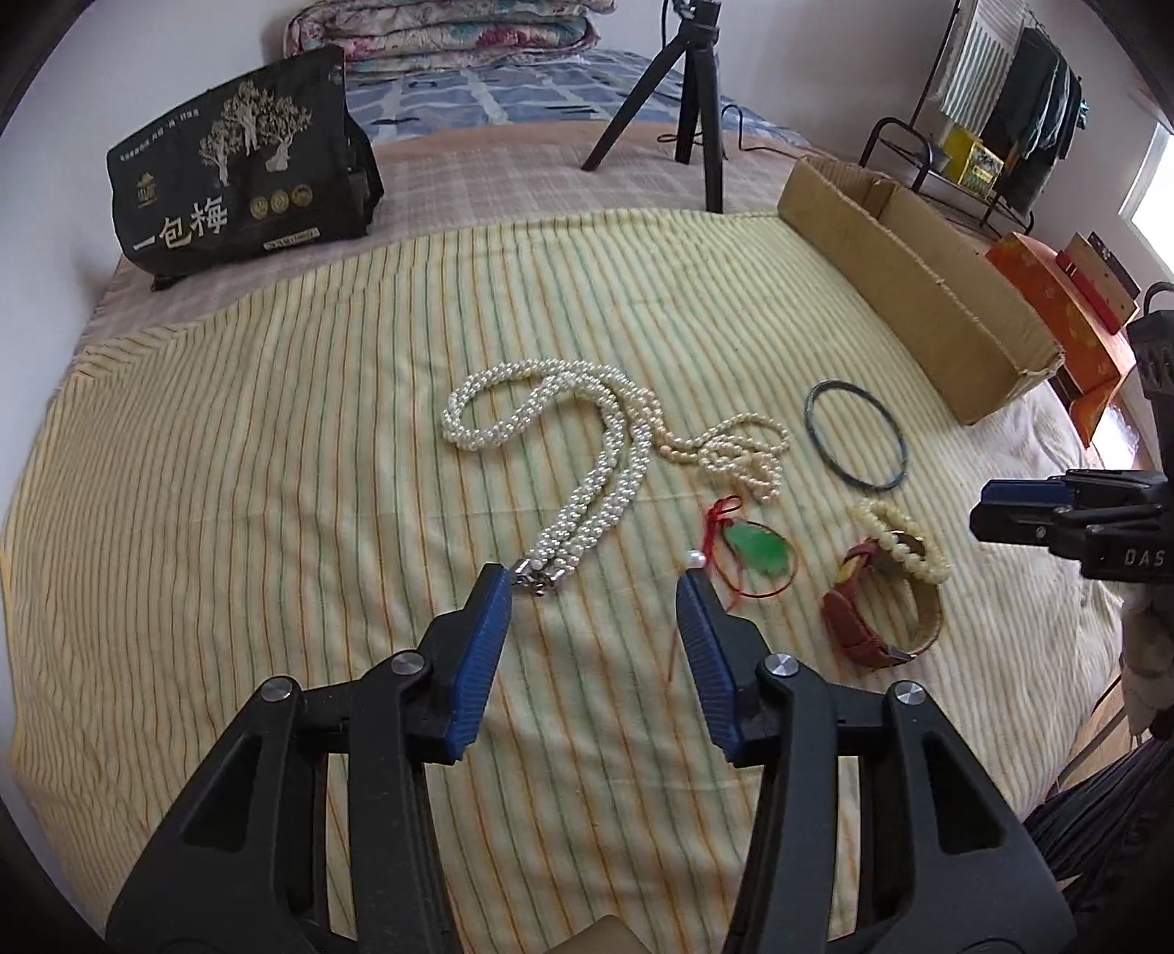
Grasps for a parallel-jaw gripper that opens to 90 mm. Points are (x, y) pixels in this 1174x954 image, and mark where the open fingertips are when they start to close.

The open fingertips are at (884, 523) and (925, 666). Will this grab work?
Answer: Yes

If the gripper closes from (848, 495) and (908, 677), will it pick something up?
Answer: Yes

